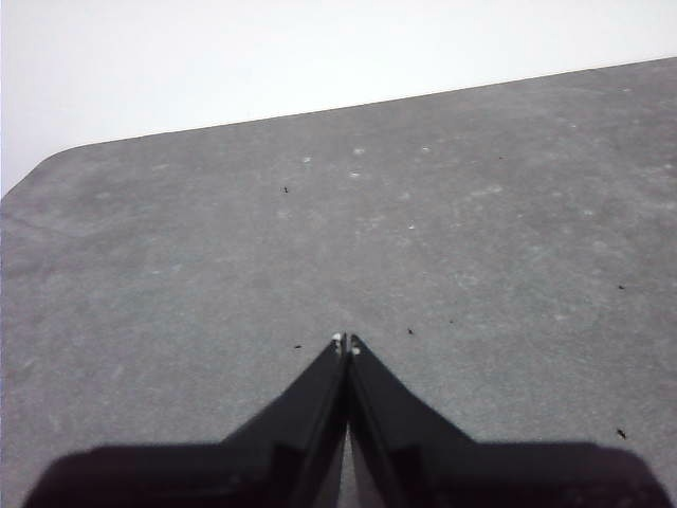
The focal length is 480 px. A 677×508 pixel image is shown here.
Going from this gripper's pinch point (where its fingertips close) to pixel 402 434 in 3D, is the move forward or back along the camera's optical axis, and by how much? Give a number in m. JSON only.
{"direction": "back", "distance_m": 0.052}

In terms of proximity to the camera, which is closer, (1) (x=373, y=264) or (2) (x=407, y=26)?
(1) (x=373, y=264)

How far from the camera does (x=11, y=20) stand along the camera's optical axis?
640 millimetres

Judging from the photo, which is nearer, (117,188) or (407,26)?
(117,188)

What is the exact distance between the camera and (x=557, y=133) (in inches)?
22.50

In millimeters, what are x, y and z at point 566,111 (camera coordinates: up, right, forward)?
(187, 288, 631)

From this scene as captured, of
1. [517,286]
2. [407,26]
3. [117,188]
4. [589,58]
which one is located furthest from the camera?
[589,58]

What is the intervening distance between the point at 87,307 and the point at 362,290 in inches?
8.44

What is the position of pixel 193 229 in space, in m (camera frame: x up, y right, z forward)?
(0.025, -0.149, 0.466)

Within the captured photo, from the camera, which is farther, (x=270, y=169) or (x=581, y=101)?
(x=581, y=101)

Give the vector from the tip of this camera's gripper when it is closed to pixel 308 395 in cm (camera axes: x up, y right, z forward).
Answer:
(-0.1, -0.7, -3.8)

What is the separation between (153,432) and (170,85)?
582mm

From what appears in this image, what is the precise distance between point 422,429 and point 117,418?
0.253 m

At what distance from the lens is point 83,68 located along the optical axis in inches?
26.91

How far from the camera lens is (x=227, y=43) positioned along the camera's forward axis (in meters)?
0.691

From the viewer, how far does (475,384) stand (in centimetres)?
27.2

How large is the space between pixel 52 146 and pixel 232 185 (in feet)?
1.232

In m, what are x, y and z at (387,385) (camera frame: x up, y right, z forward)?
(-0.027, 0.009, 0.100)

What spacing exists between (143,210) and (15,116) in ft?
1.180

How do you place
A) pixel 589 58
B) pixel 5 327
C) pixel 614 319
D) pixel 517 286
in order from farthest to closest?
pixel 589 58, pixel 5 327, pixel 517 286, pixel 614 319

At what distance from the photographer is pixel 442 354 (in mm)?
294

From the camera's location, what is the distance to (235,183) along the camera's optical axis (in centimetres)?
55.0

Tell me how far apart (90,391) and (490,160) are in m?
0.434

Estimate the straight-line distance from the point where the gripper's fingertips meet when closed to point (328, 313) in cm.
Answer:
20.5

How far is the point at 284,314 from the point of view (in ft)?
1.123

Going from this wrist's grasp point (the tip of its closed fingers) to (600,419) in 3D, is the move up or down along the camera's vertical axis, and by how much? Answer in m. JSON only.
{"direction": "down", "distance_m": 0.057}

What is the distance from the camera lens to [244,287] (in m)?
0.375
